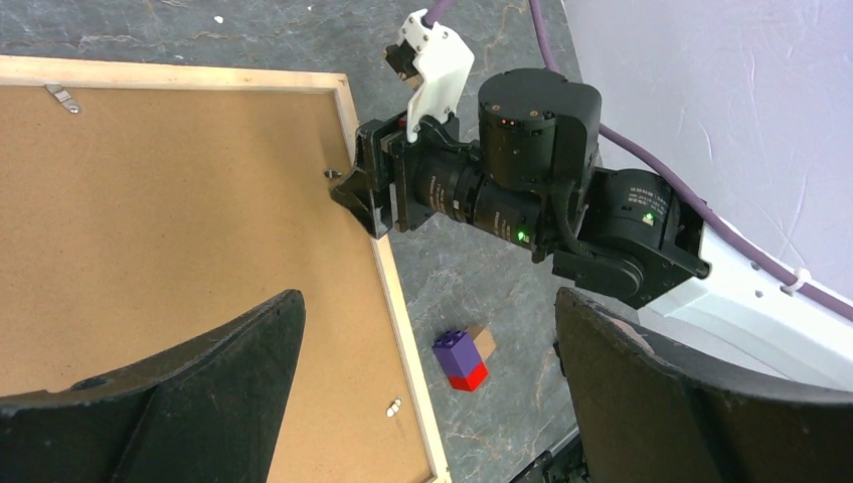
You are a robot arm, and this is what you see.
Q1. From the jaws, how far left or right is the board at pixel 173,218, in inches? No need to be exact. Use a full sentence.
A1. To be in line with the board at pixel 173,218, the fingertips should slide 8 inches left.

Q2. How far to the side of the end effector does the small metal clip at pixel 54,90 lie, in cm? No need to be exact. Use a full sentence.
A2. The off-center distance of the small metal clip at pixel 54,90 from the gripper centerline is 26 centimetres left.

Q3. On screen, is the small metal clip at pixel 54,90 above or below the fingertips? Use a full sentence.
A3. In the image, the small metal clip at pixel 54,90 is above the fingertips.

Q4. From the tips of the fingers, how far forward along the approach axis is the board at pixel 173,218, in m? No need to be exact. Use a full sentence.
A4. The approach depth from the fingertips to the board at pixel 173,218 is about 0.14 metres.

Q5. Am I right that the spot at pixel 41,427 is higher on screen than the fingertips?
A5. No.

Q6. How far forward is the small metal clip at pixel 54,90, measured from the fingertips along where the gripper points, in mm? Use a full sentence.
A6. Counting only the direction the gripper points, the small metal clip at pixel 54,90 is ahead of the jaw tips by 190 millimetres.

